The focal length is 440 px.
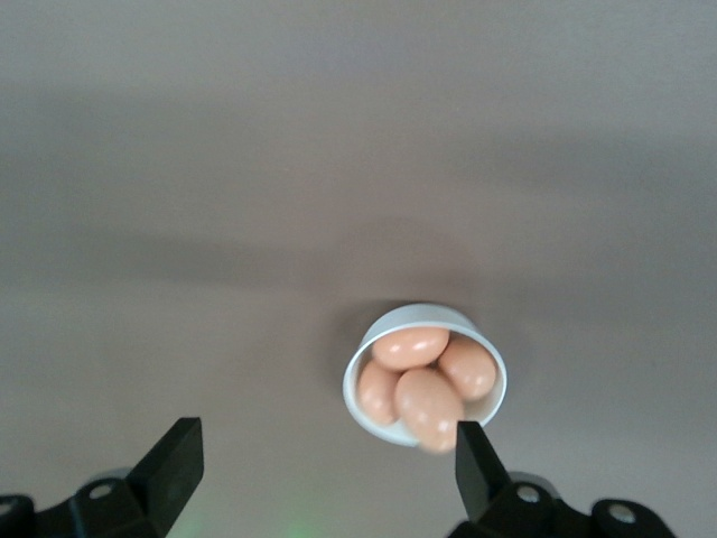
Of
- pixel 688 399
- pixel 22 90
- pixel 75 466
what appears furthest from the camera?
pixel 75 466

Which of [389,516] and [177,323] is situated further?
[389,516]

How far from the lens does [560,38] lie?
0.824ft

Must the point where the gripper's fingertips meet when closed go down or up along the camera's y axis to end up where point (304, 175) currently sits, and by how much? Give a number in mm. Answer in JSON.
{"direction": "up", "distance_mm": 125}

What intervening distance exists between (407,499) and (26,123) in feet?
1.513

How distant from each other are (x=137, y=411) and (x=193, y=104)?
0.293 metres

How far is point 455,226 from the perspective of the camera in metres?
0.308

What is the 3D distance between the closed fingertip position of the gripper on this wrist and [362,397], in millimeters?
165

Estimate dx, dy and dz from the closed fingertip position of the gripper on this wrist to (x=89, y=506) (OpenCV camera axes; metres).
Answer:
(-0.053, -0.005, -0.064)

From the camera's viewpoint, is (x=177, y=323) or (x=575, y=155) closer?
(x=575, y=155)

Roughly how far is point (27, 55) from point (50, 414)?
1.062 ft

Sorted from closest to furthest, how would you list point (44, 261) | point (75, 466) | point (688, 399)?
point (44, 261) < point (688, 399) < point (75, 466)

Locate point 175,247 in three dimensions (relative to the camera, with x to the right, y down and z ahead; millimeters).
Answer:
(-141, -18, 327)

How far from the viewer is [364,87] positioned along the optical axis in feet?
0.884

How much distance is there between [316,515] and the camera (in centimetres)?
46.8

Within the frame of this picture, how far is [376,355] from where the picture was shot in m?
0.314

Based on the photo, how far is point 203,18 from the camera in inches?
10.09

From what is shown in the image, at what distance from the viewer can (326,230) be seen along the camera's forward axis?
315 millimetres

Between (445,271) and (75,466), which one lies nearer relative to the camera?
(445,271)

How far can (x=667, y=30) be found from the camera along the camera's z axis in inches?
9.73

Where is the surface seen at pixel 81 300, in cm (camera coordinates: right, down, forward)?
(-23.1, 2.5, 35.4)

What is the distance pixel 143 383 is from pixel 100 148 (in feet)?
0.693

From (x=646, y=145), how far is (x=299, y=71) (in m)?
0.226

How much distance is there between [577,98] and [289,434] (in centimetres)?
36.3

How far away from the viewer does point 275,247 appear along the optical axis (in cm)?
32.3

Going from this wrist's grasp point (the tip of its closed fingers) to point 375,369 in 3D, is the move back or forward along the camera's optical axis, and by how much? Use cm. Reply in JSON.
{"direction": "forward", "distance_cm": 15.6}

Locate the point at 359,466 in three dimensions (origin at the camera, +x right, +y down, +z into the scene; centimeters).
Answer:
(-0.2, 19.5, 42.9)
